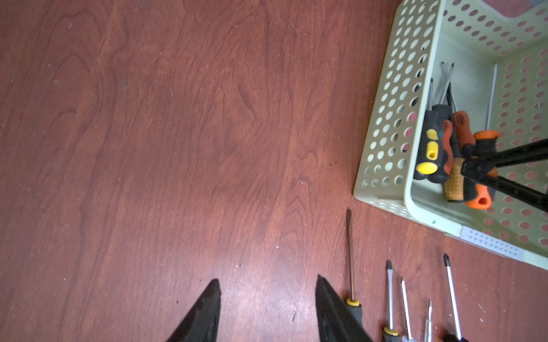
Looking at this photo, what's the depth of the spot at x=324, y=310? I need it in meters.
Around 0.079m.
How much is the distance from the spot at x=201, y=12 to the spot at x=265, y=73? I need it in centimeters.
Around 9.5cm.
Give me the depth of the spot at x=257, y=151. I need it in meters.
Around 0.219m.
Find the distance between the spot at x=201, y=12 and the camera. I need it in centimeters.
Around 21.8cm.
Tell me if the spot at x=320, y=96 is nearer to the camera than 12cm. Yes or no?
No.
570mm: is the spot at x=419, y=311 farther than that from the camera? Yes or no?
No.
